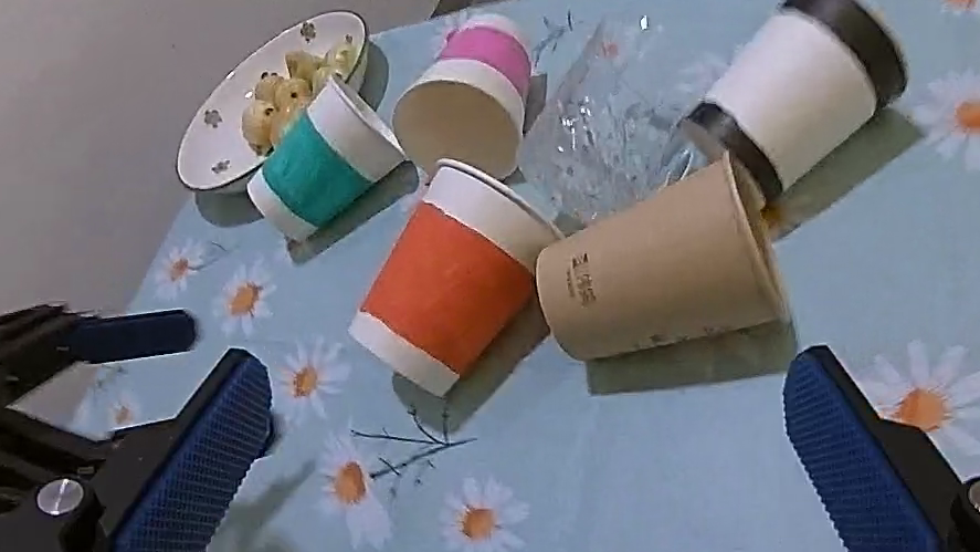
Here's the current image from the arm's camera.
Seen from the camera, does reaching the orange-sleeved cup at (460, 271) from its left put the hand between the dark lid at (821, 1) and the orange-sleeved cup at (460, 271)?
Answer: No.
Which appears later when sweeping across the photo from right to left, the orange-sleeved cup at (460, 271) or the dark lid?
Answer: The orange-sleeved cup.
If I flick the teal-sleeved cup at (337, 152) sideways toward whichever left-or-right border of the image is closest, does it go right or left?
Answer: Left.
If this photo were rotated 180 degrees, would the brown paper cup at (681, 267) end up left of centre?
Answer: Yes.
Panning a tight window horizontally from the brown paper cup at (681, 267) toward the teal-sleeved cup at (337, 152): is that a pan to the left or right?
Answer: Left.
